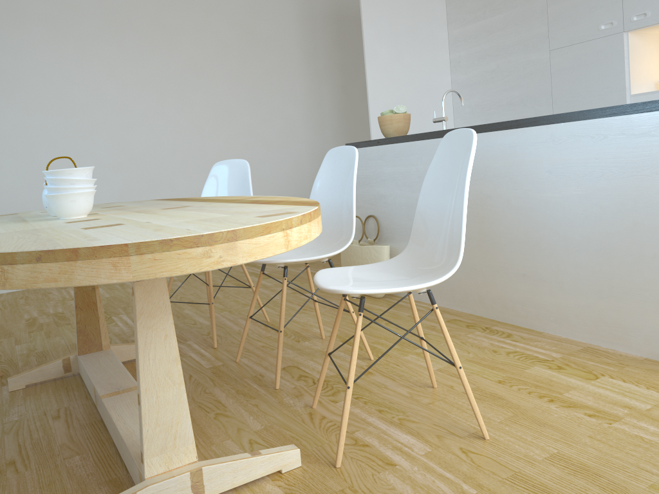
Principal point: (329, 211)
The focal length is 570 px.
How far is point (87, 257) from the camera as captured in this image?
3.11 ft

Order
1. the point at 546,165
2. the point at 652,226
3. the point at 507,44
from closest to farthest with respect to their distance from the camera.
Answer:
the point at 652,226 < the point at 546,165 < the point at 507,44

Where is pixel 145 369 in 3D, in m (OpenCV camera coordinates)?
(-0.45, 0.39, 1.39)

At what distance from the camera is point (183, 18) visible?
5414 millimetres

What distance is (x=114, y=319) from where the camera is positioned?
347 cm

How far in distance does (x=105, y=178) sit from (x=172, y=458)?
4.10m

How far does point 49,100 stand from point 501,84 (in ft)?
12.6

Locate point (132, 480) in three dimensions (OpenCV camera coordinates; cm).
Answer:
(-55, 75, 158)

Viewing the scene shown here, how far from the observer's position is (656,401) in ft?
5.84

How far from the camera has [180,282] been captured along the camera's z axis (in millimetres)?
4487

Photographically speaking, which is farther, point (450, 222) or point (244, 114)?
point (244, 114)

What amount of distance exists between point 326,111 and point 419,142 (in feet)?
10.7

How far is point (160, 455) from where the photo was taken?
4.65ft

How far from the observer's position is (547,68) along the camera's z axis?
4448 mm

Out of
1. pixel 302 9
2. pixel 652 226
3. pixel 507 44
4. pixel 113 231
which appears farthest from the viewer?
pixel 302 9

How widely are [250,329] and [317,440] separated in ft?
4.34

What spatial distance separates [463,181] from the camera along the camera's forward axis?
167cm

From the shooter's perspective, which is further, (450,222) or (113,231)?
(450,222)

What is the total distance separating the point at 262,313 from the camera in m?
3.30

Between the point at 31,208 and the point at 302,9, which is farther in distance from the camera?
the point at 302,9

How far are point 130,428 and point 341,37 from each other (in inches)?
210

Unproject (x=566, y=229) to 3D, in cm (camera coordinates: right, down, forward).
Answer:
(99, 8, 237)

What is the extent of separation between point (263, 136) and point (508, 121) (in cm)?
364
